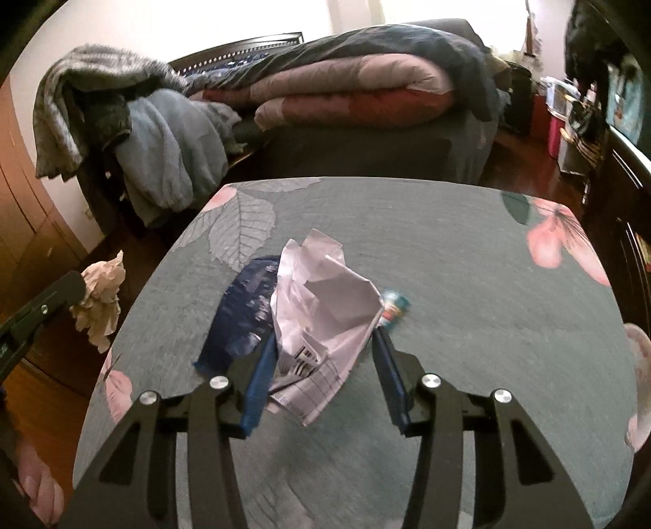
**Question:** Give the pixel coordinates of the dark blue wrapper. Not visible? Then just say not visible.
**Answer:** (244, 313)

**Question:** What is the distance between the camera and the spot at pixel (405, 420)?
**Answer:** ~0.063 m

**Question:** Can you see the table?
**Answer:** yep

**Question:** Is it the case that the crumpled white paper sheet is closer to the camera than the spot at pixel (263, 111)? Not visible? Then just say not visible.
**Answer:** yep

